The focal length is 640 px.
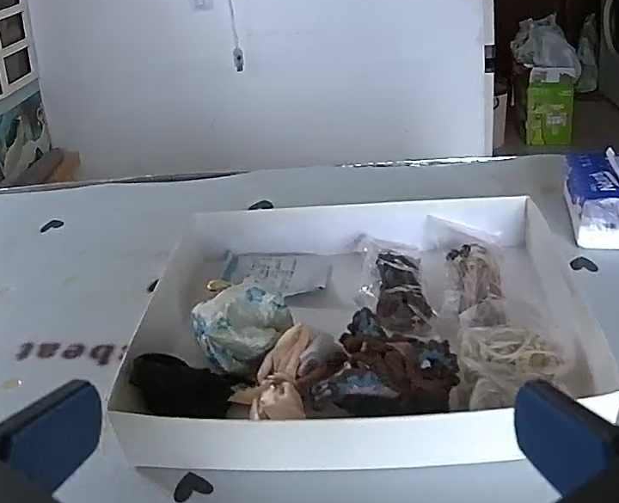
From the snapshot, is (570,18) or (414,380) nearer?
(414,380)

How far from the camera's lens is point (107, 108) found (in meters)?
1.582

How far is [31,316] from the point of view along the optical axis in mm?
564

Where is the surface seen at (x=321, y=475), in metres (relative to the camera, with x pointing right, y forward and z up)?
(0.007, 0.379, -0.138)

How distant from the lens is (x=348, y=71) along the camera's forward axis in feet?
4.920

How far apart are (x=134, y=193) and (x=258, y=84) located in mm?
823

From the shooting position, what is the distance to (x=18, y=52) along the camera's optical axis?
1411 millimetres

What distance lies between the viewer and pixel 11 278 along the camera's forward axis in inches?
24.77

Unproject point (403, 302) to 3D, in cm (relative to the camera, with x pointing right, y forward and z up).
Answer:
(7.4, 49.7, -4.0)

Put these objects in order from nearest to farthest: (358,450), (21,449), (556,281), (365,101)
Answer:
(21,449) < (358,450) < (556,281) < (365,101)

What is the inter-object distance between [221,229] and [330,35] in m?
0.994

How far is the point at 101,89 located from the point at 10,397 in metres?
1.256

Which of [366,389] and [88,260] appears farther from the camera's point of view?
[88,260]

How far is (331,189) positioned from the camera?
73.8cm

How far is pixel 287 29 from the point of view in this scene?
4.776ft

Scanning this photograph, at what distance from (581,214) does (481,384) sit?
252mm

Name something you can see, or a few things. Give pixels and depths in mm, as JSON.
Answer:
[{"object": "pale blue floral pouch", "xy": [239, 318], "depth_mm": 458}, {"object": "peach satin bow", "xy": [291, 378], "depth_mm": 421}, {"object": "shallow white box", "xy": [351, 443], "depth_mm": 362}, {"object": "blue tissue pack", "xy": [613, 198], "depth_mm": 541}]

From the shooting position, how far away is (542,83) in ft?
8.256
